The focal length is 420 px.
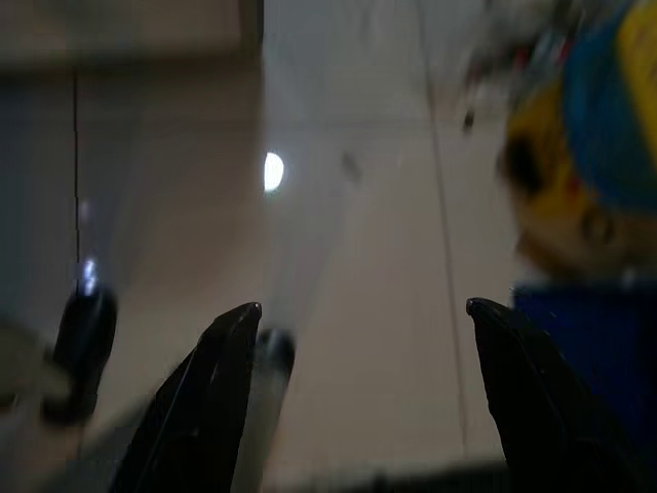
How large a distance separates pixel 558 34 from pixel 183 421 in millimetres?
807

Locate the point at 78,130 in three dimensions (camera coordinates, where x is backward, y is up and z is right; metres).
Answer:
(-0.636, 0.167, -0.379)

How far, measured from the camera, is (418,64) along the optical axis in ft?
2.294

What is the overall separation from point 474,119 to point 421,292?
304mm

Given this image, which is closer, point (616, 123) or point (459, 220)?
point (616, 123)

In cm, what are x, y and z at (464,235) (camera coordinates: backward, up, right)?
(-68.0, 0.8, 22.3)

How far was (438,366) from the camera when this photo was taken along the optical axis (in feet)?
2.123

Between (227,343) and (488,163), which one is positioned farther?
(488,163)

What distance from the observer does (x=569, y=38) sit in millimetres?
672

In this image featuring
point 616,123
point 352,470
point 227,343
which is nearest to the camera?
point 227,343

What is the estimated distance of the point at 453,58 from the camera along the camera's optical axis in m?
0.698

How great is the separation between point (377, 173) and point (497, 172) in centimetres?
20.8

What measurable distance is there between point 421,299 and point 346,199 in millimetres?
196

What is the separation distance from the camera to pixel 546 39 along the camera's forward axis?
664 mm

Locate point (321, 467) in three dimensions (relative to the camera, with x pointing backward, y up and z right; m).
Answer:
(-0.599, -0.327, -0.008)

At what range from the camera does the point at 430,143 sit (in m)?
0.686

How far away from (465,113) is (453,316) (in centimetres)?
33.7

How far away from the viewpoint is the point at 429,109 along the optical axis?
0.692 meters

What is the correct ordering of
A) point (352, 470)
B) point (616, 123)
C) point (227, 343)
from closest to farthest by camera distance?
1. point (227, 343)
2. point (616, 123)
3. point (352, 470)

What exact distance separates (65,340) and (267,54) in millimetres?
508

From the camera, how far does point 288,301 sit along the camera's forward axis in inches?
24.59

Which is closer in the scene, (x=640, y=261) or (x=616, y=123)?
(x=616, y=123)

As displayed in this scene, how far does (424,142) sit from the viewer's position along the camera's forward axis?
0.685 meters
